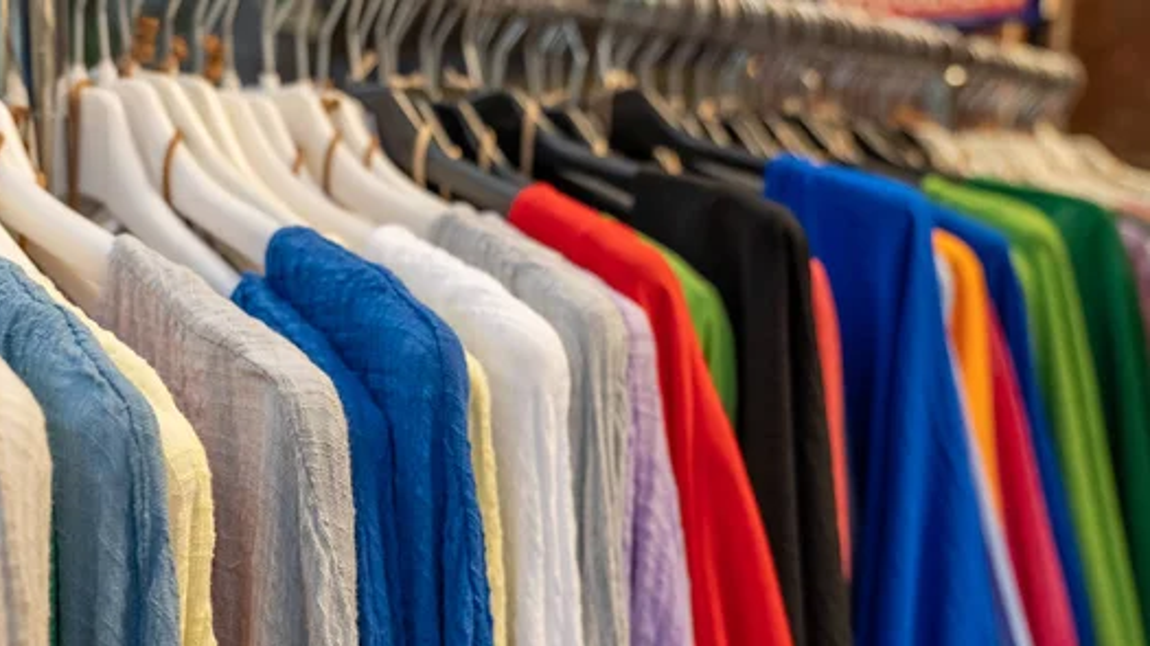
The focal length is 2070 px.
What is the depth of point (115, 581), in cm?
123.7
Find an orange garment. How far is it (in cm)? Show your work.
Position in the image: (833, 408)
Opposite edges: (815, 259), (848, 579)
Span in pixels = sqrt((848 - 815)^2 + (579 - 259)^2) = 322 px
Physical span ≈ 28.5 cm
Depth = focal length * physical span / span in pixels = 2070 * 28.5 / 322 = 183.2 cm
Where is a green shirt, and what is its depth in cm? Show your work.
Position in the image: (708, 327)
Opposite edges: (656, 241), (734, 423)
Span in pixels = sqrt((734 - 656)^2 + (423 - 241)^2) = 198 px
Physical span ≈ 16.9 cm
Depth = focal length * physical span / span in pixels = 2070 * 16.9 / 198 = 176.7 cm
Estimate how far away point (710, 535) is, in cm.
169.2
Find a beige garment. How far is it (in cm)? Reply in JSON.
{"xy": [489, 511], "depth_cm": 149.5}
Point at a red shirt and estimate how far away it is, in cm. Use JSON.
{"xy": [1043, 577], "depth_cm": 200.3}
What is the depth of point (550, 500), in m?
1.521
